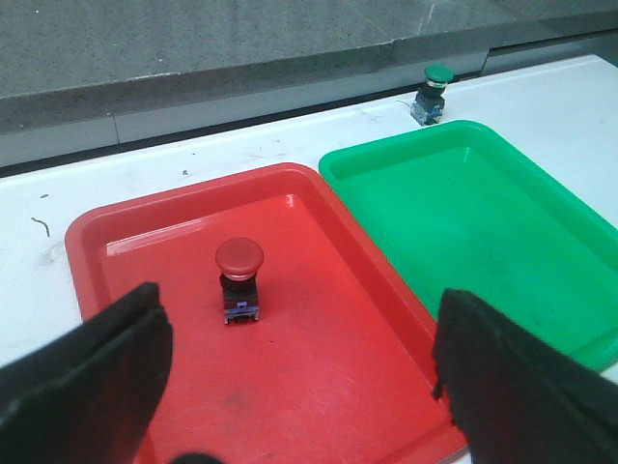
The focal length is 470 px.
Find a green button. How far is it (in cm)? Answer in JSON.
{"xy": [436, 72], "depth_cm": 64.0}
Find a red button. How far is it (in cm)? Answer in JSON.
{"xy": [238, 256], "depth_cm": 37.5}
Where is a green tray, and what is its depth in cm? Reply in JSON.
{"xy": [462, 213], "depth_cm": 55.2}
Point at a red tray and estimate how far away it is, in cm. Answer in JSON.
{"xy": [324, 381], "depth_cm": 38.7}
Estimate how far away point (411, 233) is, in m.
0.521
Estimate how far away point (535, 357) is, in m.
0.078
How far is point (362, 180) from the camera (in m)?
0.577
